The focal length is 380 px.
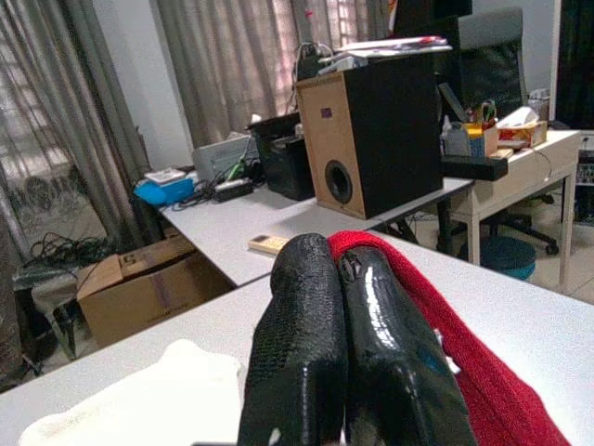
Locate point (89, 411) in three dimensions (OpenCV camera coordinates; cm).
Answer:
(-25.2, 22.2, 44.5)

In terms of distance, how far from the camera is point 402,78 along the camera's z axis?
33.07 inches

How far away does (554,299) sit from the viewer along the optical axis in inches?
19.80

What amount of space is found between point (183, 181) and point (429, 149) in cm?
85.0

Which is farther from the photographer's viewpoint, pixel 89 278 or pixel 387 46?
pixel 89 278

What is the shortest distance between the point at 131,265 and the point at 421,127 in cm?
110.1

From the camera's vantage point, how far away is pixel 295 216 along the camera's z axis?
3.293ft

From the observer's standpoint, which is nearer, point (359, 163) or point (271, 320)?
point (271, 320)

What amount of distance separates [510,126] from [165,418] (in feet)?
4.02

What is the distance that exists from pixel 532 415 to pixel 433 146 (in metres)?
0.91

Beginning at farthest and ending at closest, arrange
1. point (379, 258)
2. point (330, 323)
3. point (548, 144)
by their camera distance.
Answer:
point (548, 144)
point (379, 258)
point (330, 323)

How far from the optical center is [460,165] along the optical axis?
3.259ft

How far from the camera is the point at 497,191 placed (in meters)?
1.05

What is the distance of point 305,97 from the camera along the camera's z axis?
3.023ft

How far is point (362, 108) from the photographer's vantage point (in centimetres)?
81.3

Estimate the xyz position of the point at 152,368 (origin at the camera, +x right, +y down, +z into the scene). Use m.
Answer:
(-0.190, 0.185, 0.481)

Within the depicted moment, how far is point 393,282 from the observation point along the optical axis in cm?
7.6

